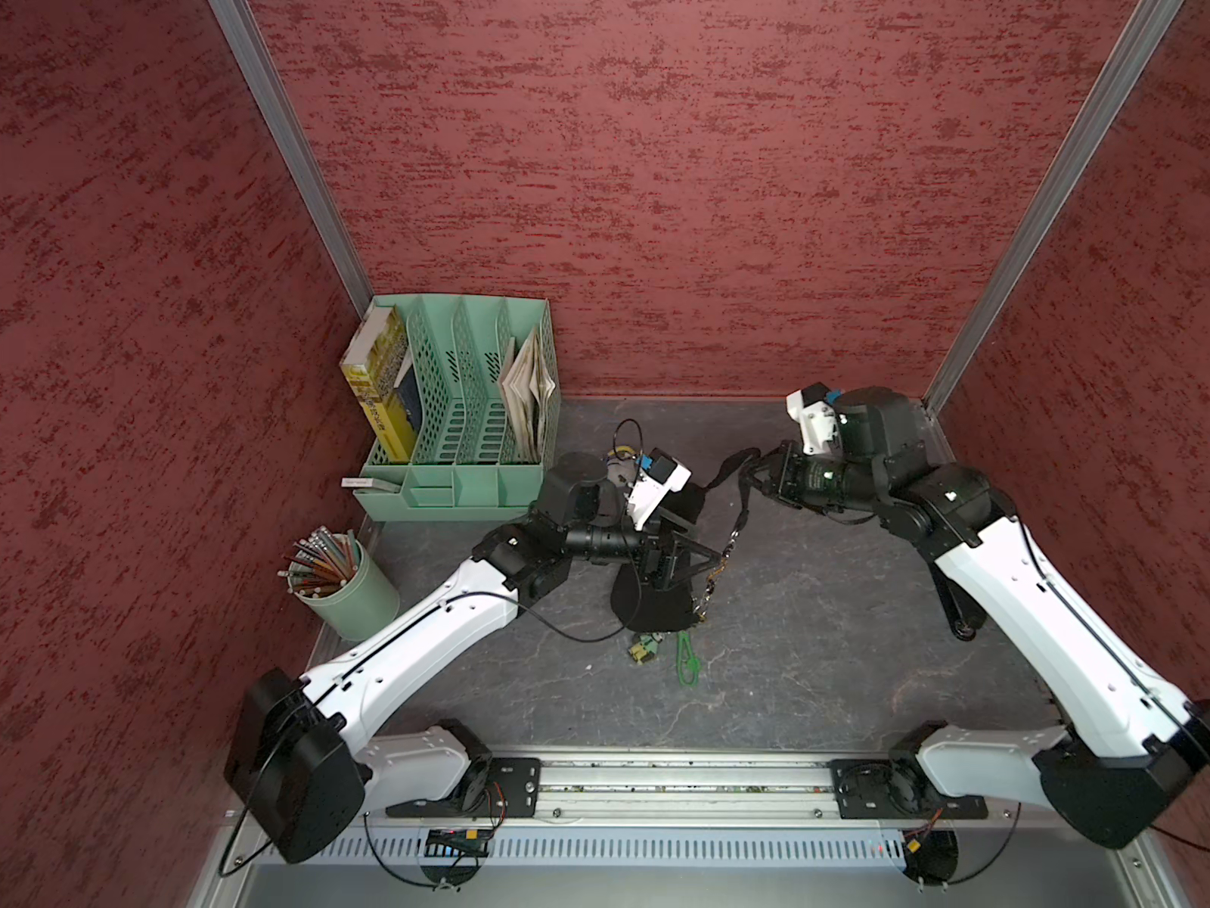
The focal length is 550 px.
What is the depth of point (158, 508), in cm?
62.6
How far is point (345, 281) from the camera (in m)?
1.001
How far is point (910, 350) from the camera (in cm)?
117.2
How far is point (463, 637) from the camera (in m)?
0.498
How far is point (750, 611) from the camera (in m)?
0.925
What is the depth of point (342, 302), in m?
1.011
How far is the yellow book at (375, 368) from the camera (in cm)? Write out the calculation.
Real span ≈ 23.4 cm
Endpoints: (370, 304), (380, 433)
Span in the image = √((380 - 370)² + (433 - 304)²) = 129 px
Distance from the camera = focal length × real span / span in the image = 550 × 23.4 / 129 = 99.8 cm
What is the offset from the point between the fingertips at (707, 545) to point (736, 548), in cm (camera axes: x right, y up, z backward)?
4.3, -1.1, -4.0
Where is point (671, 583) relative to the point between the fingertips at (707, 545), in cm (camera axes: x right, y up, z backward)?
-4.8, -3.3, 6.5
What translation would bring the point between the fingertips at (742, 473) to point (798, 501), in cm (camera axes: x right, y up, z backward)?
4.9, -2.8, 8.6
